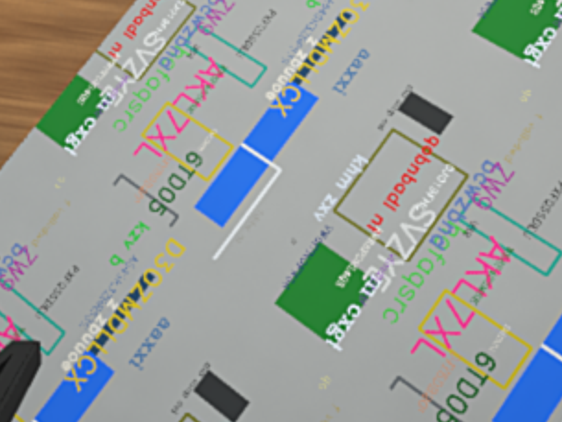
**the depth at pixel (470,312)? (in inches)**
6.6 inches

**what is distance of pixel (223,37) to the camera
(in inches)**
7.5 inches

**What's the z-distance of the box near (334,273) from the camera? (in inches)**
6.8 inches

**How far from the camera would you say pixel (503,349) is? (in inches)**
6.5 inches

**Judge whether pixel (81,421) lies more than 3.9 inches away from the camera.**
yes

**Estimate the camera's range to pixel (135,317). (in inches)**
6.9 inches

